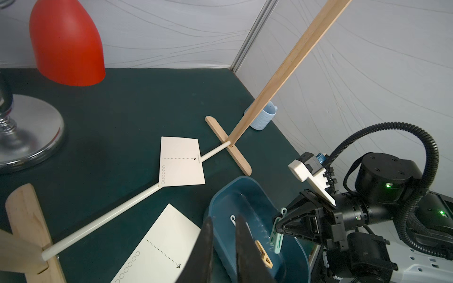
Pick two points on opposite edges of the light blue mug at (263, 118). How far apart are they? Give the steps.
True size ≈ 11.9 cm
Endpoints: (255, 129), (274, 105)
Size in the image = sqrt((274 - 255)^2 + (129 - 105)^2) = 31 px
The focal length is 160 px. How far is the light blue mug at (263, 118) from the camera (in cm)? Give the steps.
Distance from the camera = focal length * true size / size in the image = 160 * 11.9 / 31 = 61.4 cm
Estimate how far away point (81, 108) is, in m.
0.364
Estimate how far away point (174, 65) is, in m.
0.609
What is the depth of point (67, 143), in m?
0.316
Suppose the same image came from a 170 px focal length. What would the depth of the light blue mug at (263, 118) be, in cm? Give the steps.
Distance from the camera = focal length * true size / size in the image = 170 * 11.9 / 31 = 65.3 cm
